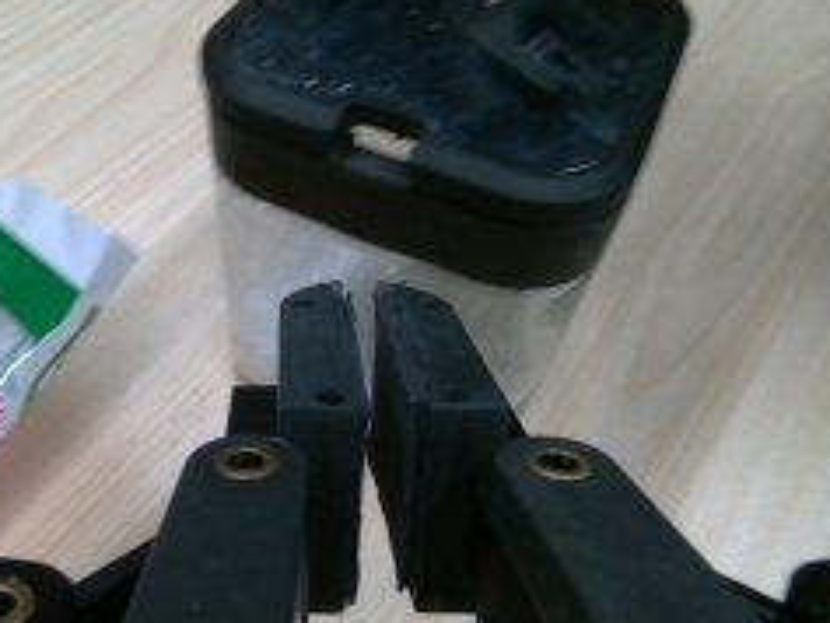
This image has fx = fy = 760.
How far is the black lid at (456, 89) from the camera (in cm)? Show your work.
Actual size ≈ 7.1 cm
Edge pixels: (228, 11), (642, 154)
Size in pixels = √((642 − 228)² + (154 − 11)²) = 438 px
Distance = focal length × actual size ÷ size in pixels = 760 × 7.1 ÷ 438 = 12.3 cm
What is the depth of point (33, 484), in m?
0.17
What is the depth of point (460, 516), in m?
0.08
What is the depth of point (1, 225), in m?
0.15
